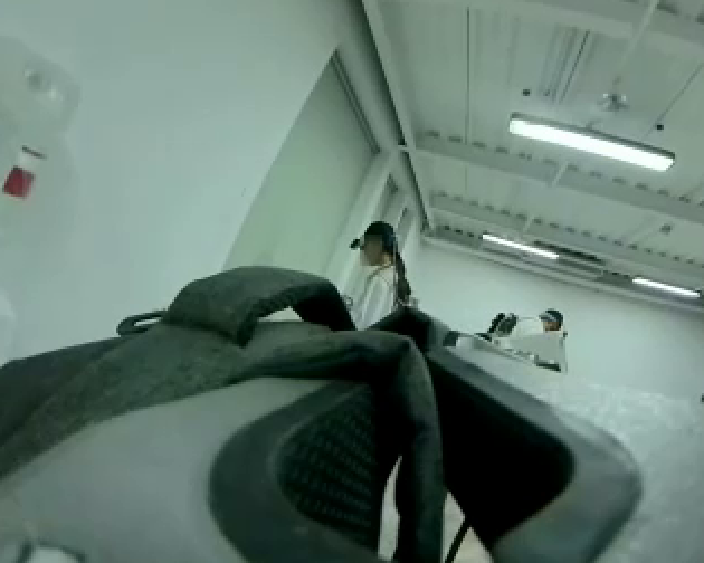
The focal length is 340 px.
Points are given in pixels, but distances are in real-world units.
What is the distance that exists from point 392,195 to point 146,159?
11.667 feet

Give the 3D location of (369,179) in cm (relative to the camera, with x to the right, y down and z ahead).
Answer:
(16.7, -103.5, 335.1)

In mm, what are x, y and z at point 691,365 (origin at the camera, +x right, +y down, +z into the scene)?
(5095, 1704, 3808)

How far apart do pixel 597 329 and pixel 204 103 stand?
5.49m

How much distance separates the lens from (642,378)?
4.08 m

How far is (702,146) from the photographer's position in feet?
5.17

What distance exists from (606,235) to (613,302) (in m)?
1.25

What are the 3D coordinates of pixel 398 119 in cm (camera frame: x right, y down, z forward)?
(42.6, -155.8, 297.3)

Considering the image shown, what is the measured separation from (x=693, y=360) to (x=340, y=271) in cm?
556.0

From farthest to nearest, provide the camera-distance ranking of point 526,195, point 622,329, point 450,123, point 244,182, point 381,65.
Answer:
point 622,329 > point 526,195 > point 450,123 > point 381,65 > point 244,182

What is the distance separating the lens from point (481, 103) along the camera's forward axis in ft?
7.71

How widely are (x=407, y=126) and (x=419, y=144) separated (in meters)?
0.42

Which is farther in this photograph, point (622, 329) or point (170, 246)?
point (622, 329)

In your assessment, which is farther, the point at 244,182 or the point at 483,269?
the point at 483,269

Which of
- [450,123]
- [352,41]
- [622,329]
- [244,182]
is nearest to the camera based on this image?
[244,182]

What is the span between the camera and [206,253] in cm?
152.7

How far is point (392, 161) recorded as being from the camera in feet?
11.26

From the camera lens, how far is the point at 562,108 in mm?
1969

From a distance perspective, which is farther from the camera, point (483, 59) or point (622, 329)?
point (622, 329)

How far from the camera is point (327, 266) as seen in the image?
10.670ft

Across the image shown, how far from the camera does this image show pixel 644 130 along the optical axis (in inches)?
69.15

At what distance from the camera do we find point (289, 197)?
7.389 feet

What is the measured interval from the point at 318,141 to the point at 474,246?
3.33 m
